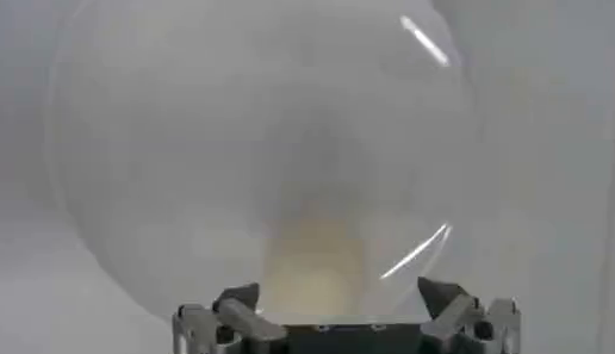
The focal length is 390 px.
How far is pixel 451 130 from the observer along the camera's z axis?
334mm

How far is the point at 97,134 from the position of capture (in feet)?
0.86

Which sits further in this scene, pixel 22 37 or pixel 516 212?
pixel 516 212

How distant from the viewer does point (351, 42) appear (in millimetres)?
310

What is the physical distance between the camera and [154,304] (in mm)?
282

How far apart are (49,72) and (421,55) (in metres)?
0.27

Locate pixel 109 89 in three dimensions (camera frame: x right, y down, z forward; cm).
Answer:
(-13.2, -5.8, 26.5)

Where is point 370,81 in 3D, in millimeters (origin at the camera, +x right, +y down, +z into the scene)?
(51, -77, 317)

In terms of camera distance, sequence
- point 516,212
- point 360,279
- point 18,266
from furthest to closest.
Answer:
point 516,212
point 360,279
point 18,266

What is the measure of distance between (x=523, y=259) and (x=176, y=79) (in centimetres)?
34.8

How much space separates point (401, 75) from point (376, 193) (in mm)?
99

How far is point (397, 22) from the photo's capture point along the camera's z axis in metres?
0.31

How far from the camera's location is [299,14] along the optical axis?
0.30 metres

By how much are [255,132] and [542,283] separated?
0.32 m

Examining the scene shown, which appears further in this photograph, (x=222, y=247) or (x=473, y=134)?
(x=473, y=134)

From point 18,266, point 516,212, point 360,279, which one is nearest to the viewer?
point 18,266

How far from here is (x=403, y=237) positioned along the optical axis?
1.090ft

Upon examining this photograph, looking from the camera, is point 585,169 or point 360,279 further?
point 585,169

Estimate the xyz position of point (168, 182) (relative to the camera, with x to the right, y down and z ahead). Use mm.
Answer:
(-99, 5, 281)

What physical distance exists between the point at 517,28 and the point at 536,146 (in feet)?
0.36

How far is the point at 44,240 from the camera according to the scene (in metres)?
0.27

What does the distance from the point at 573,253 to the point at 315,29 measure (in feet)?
1.10

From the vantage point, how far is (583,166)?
0.38 metres
